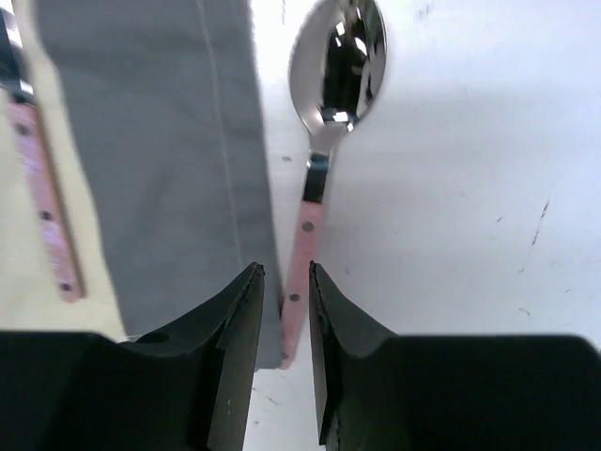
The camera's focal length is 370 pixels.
How far from the spot at [337, 94] is the pink-handled spoon at [308, 211] (cm)? Return JSON. -> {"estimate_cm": 6.1}
Give an estimate of the distance between the spot at [419, 259] and the spot at [254, 205]. Use cm. Return JSON. -> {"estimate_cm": 9.9}
Camera-to-pink-handled spoon at [308, 211] range (cm)? Return JSON. -> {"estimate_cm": 19.6}
Compared with the spot at [381, 39], is the spot at [78, 251] closer to the camera? Return JSON. -> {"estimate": false}
